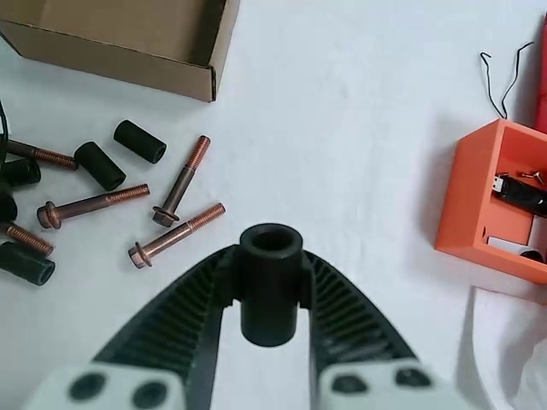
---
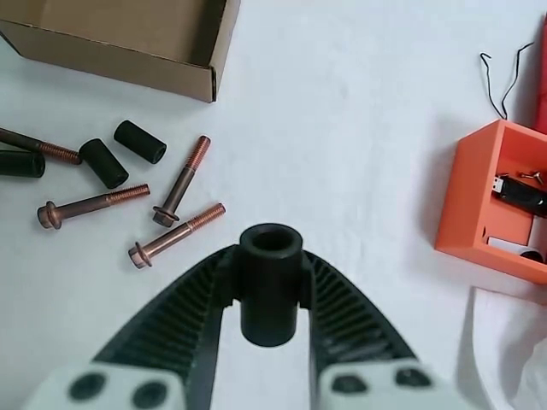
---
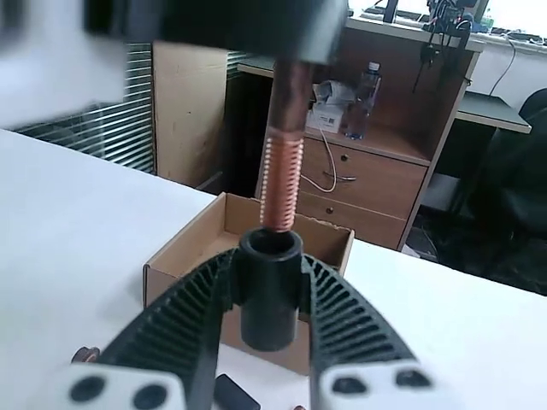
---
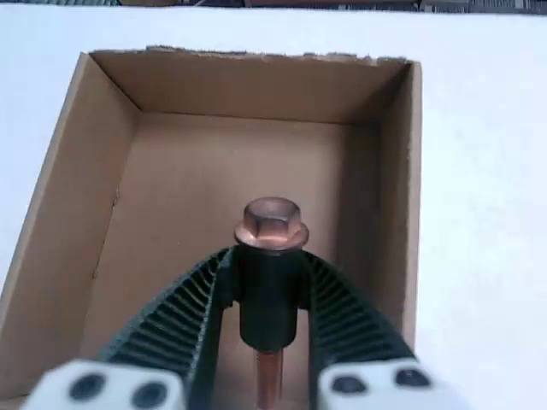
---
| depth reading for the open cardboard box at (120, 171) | 22 cm. |
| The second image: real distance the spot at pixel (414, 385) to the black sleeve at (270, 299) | 6 cm. |
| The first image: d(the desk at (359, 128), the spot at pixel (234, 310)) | 18 cm. |
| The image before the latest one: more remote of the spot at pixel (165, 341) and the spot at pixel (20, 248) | The spot at pixel (20, 248). |
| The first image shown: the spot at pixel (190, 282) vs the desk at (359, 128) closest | The spot at pixel (190, 282). |
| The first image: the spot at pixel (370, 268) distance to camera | 30 cm. |
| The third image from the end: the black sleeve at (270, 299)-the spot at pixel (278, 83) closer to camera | The black sleeve at (270, 299). |
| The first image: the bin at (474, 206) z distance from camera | 28 cm. |
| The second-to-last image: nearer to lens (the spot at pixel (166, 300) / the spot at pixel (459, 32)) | The spot at pixel (166, 300). |
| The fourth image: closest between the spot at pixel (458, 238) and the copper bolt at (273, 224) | The copper bolt at (273, 224). |
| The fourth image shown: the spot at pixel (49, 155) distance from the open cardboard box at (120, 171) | 5 cm. |
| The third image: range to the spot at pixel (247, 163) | 186 cm. |
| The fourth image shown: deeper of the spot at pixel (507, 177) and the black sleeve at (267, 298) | The spot at pixel (507, 177). |
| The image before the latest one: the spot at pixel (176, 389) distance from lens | 7 cm. |
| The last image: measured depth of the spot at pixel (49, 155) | 17 cm. |
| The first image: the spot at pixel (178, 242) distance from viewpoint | 29 cm. |
